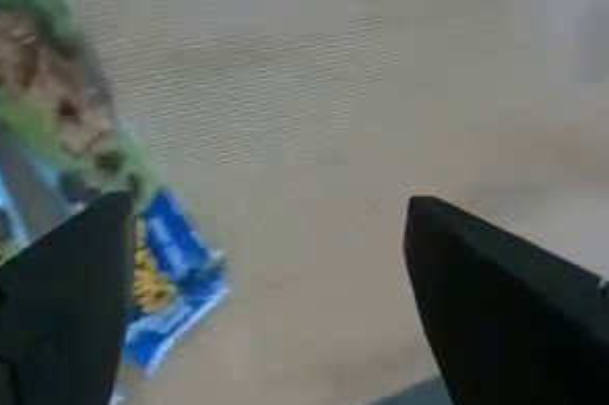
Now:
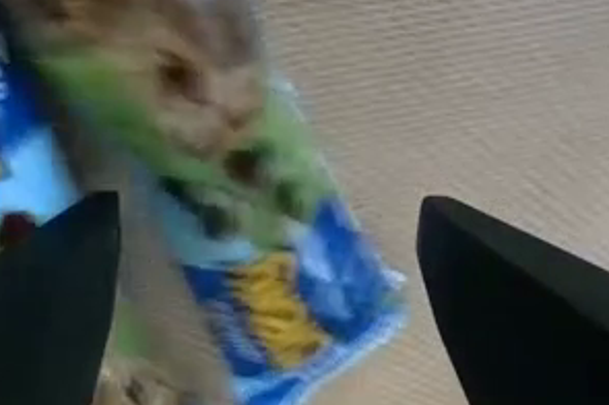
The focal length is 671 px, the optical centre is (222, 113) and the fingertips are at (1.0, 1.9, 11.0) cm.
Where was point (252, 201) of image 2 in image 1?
[112, 185]
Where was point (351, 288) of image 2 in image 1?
[186, 255]
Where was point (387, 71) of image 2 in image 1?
[188, 118]
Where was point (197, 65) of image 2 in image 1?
[77, 106]
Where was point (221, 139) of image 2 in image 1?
[91, 146]
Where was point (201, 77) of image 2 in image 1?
[79, 113]
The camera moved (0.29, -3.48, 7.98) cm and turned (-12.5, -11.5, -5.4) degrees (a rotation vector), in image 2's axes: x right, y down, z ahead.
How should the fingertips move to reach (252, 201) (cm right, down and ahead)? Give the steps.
Match in image 1: (112, 185)
Lens distortion: small
Corrected for the turn = (112, 185) rotated by (12.5, 11.5, 5.4) degrees = (249, 34)
Disparity in y = 34 - 201 = -167 px
Pixels from centre = 34 - 113 = -79 px
Depth = (focal length * move down - pixels from centre * move ahead) / disparity = (671 * (-3.48) - (-79) * 7.98) / (-167) = (-2335.08 - (-630.42)) / (-167) = -1704.66 / (-167) = 10.2 cm
Right of the camera = (x - centre x) * depth / focal length = (252 - 222) * 10.2 / 671 = 0.5 cm
Down from the camera = (y - centre y) * depth / focal length = (201 - 113) * 10.2 / 671 = 1.3 cm
Offset = (right, down, depth) - fingertips = (0.5, 1.3, 10.2) - (1.0, 1.9, 11.0) = (-0.5, -0.6, -0.8) cm
Would the fingertips close on that exact spot? yes
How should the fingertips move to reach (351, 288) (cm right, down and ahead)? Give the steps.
Match in image 1: (186, 255)
Lens distortion: small
Corrected for the turn = (186, 255) rotated by (12.5, 11.5, 5.4) degrees = (315, 109)
Disparity in y = 109 - 288 = -179 px
Pixels from centre = 109 - 113 = -4 px
Depth = (focal length * move down - pixels from centre * move ahead) / disparity = (671 * (-3.48) - (-4) * 7.98) / (-179) = (-2335.08 - (-31.92)) / (-179) = -2303.16 / (-179) = 12.9 cm
Right of the camera = (x - centre x) * depth / focal length = (351 - 222) * 12.9 / 671 = 2.5 cm
Down from the camera = (y - centre y) * depth / focal length = (288 - 113) * 12.9 / 671 = 3.4 cm
Offset = (right, down, depth) - fingertips = (2.5, 3.4, 12.9) - (1.0, 1.9, 11.0) = (1.5, 1.5, 1.9) cm
Would the fingertips close on that exact spot? no
